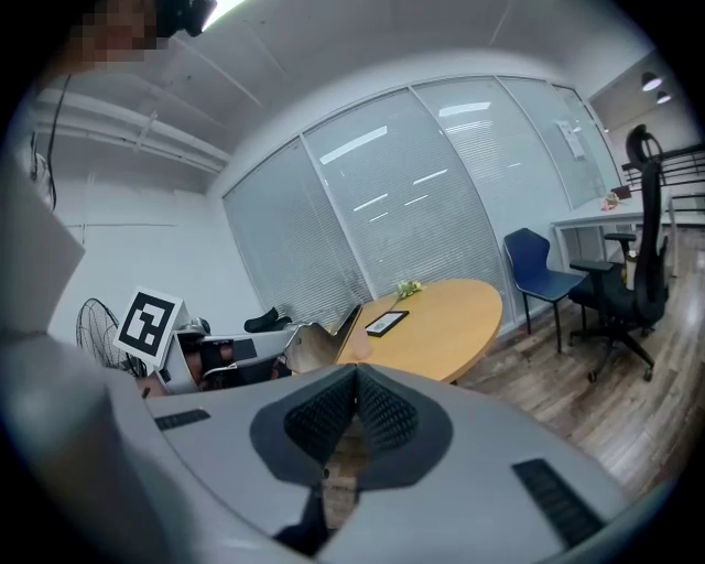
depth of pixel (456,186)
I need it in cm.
~103.6 cm.
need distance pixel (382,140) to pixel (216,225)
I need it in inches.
~74.1 in.
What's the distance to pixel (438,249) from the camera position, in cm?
~115.3 cm.
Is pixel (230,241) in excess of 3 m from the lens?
Nope.
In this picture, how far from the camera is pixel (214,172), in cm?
~135.6 cm.
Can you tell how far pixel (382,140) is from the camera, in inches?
~42.6 in.
